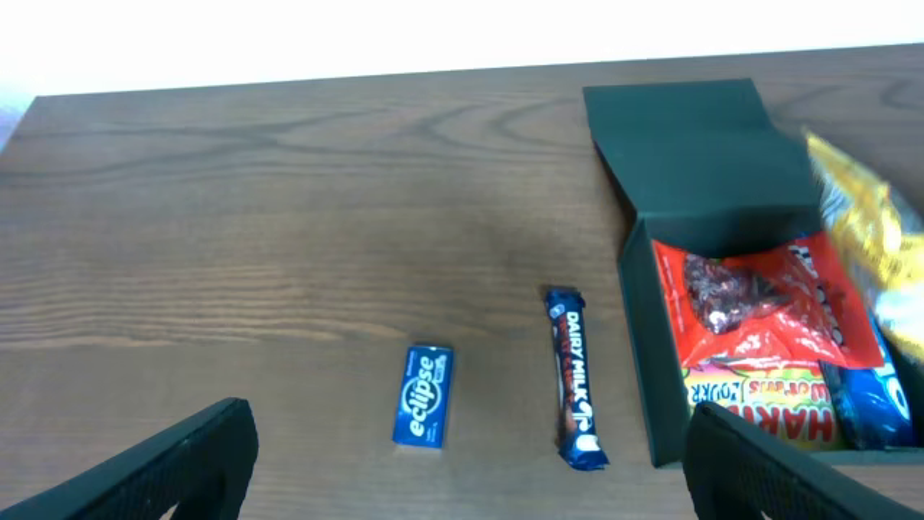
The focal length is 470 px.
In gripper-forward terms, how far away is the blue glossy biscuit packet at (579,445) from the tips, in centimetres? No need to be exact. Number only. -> 18
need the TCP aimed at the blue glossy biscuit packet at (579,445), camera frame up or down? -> down
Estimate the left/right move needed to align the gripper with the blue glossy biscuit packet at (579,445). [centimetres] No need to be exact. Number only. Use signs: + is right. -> +8
